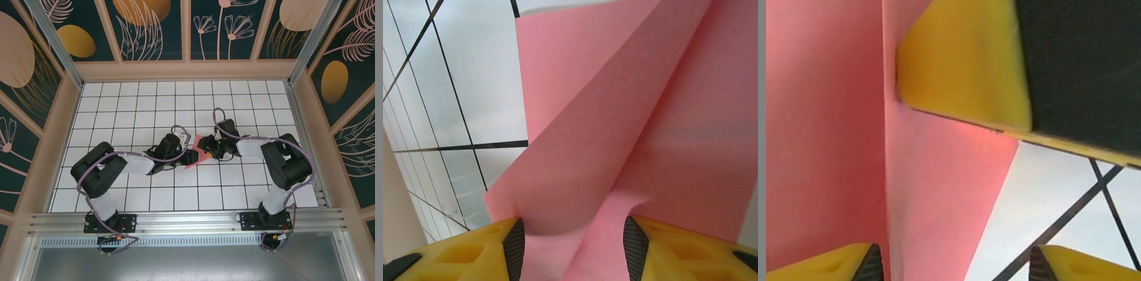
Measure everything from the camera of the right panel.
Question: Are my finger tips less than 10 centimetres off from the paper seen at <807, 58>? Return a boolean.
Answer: True

